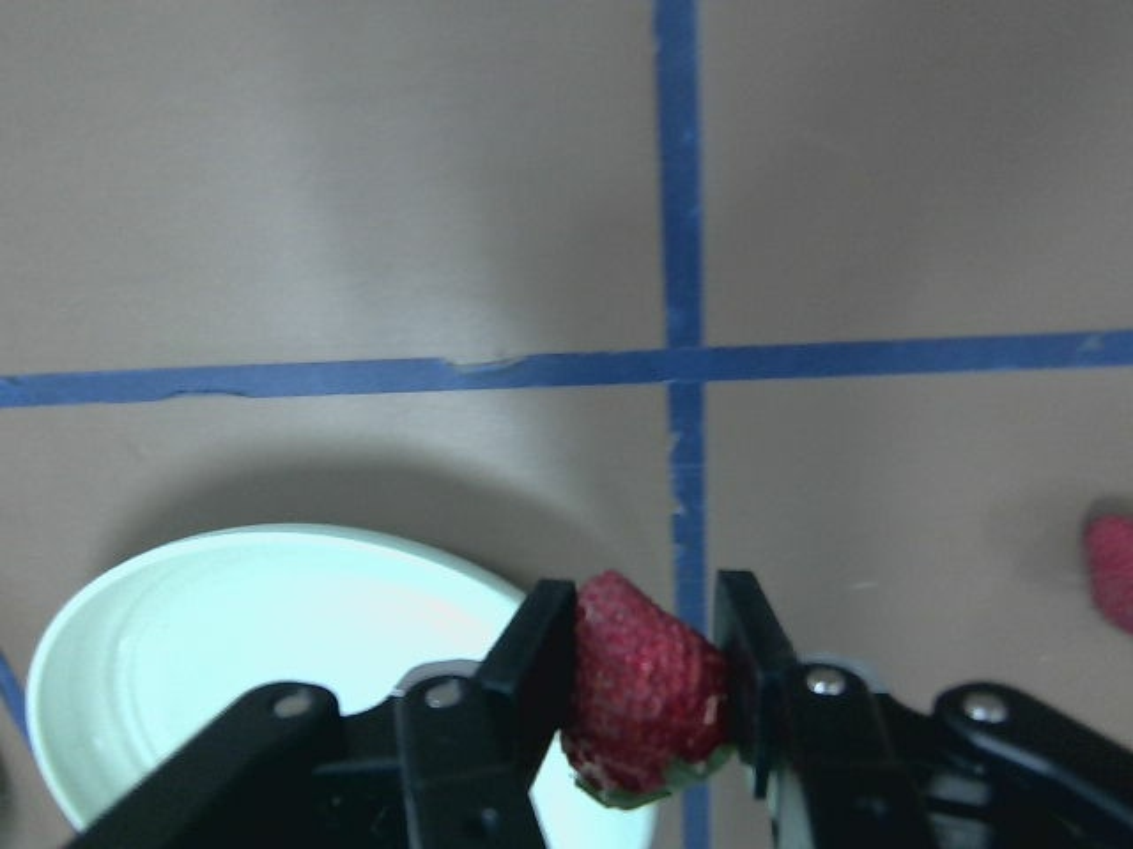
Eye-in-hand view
I'm wondering whether the red strawberry @ (647,729) is less wide than 10 millimeters.
No.
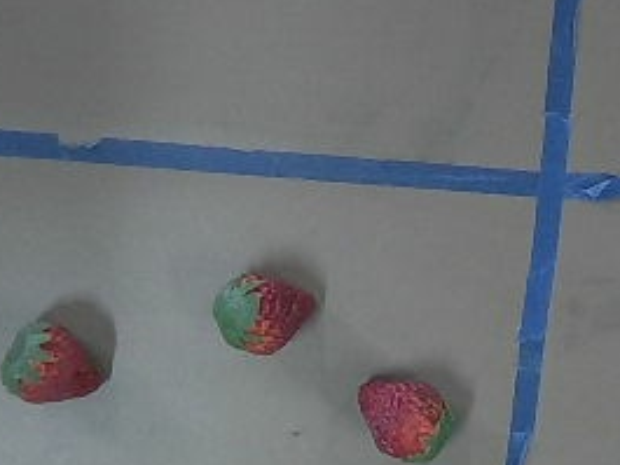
I'm wondering whether the strawberry @ (410,421) is less wide than 20 millimeters.
No.
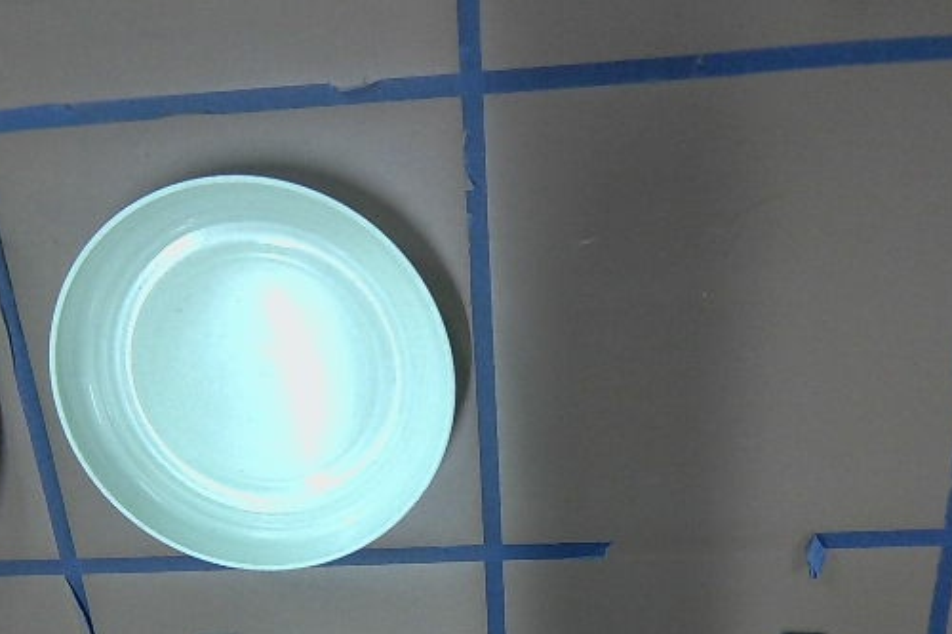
I'm wondering whether the plate @ (250,355) is less wide than 320 millimeters.
Yes.
